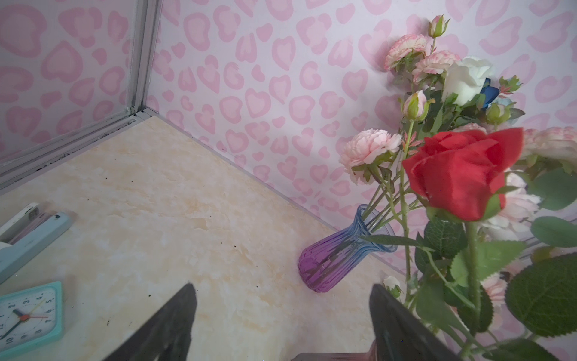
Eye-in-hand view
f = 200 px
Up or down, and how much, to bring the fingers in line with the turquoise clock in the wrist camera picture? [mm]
149 mm down.
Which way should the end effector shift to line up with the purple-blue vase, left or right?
Right.
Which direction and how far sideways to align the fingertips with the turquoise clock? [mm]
281 mm left.
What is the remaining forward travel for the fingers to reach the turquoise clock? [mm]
Approximately 91 mm.
